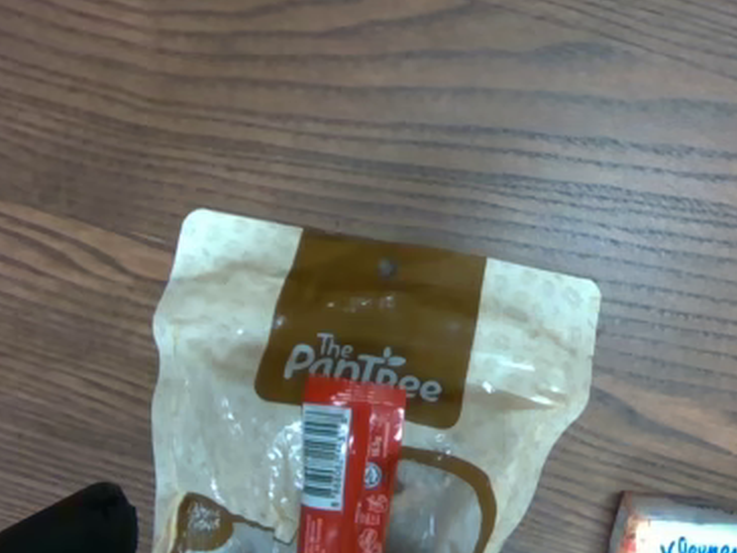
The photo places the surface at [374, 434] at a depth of 21 cm.
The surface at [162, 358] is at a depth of 24 cm.
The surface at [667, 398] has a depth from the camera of 23 cm.
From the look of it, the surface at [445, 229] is 24 cm from the camera.
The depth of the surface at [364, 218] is 25 cm.
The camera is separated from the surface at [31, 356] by 26 cm.
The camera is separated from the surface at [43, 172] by 26 cm.
